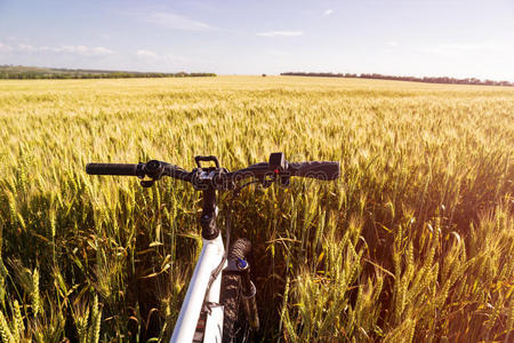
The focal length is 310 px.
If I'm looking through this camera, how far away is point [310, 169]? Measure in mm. 782 mm.
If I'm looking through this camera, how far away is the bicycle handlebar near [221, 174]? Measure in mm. 776 mm.
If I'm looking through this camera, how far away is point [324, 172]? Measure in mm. 804 mm.
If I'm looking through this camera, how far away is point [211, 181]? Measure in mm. 776 mm.
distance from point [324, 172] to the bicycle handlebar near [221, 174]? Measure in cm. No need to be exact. 27 cm.
